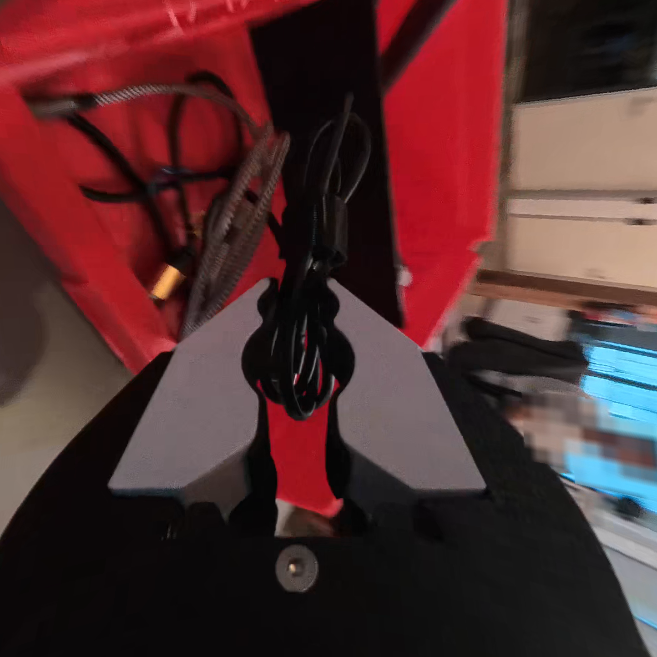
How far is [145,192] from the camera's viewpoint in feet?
0.53

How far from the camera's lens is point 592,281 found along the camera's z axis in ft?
15.08

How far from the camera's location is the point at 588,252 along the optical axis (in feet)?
14.09

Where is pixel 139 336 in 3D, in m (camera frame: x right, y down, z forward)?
(-0.074, 0.003, 0.136)

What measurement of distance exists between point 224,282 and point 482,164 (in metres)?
0.24

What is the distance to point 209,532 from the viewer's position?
0.06 metres

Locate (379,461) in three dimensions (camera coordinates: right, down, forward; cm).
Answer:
(0.9, 2.4, 7.0)

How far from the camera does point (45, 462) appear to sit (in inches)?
6.52

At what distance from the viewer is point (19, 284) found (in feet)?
0.46

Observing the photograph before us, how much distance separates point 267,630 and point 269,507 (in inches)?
6.78

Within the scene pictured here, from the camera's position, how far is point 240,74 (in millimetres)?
198

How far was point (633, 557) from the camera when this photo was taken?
489.5cm

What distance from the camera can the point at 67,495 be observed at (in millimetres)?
61

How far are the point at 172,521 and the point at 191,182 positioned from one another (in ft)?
0.56

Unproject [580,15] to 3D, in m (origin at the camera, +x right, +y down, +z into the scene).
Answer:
(1.922, -2.427, 2.892)

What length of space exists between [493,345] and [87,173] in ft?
6.64

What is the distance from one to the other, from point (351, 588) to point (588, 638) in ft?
0.10

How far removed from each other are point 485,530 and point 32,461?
19.1 centimetres
